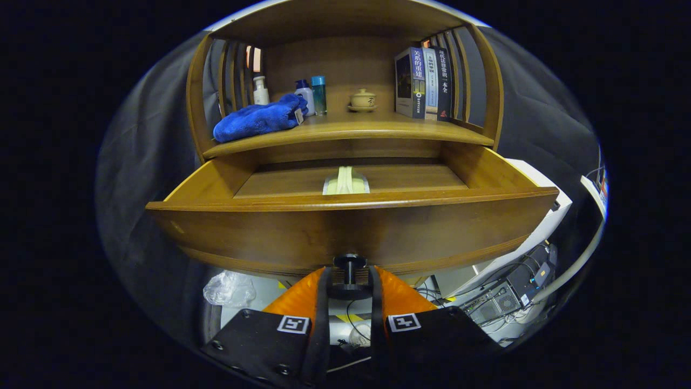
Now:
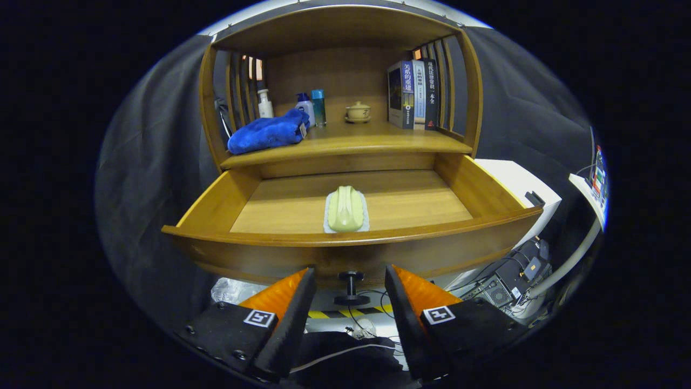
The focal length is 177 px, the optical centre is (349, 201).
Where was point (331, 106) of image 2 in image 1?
[332, 94]
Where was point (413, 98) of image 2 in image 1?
[424, 85]
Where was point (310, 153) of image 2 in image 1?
[305, 137]
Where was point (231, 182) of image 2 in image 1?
[215, 173]
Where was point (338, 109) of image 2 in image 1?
[340, 98]
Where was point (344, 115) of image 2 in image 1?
[347, 104]
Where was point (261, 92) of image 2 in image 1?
[257, 79]
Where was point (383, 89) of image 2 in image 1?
[390, 79]
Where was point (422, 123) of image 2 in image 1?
[434, 113]
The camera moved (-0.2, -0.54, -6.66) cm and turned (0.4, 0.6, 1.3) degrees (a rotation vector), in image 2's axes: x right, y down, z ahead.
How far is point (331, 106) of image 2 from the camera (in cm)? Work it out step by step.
In image 1: (332, 94)
Lens distortion: too large to triangulate
Depth ≈ 57.7 cm
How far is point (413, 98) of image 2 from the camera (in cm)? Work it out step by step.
In image 1: (424, 85)
Lens distortion: too large to triangulate
Depth ≈ 39.2 cm
